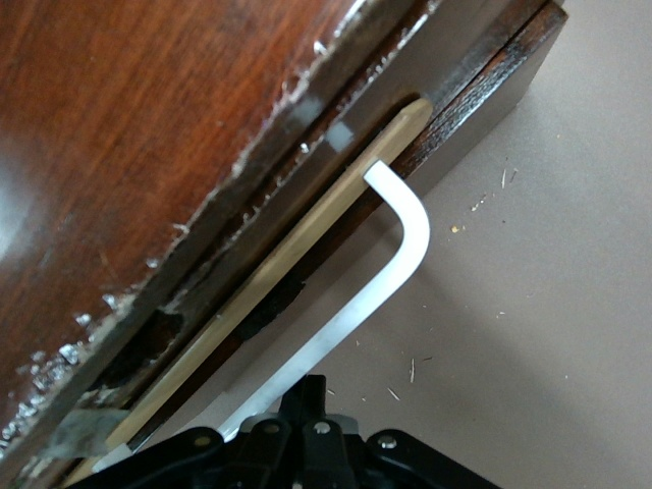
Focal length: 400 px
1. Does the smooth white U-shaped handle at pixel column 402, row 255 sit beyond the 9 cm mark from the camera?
Yes.
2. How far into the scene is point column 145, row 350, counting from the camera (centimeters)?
About 11.0 cm.
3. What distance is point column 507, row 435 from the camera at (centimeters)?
Close to 25.9 cm.
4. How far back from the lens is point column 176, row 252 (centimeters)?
That's 7.7 cm.
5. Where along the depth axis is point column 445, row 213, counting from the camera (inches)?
About 10.2 in from the camera.
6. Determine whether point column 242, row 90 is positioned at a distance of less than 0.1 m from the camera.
Yes.
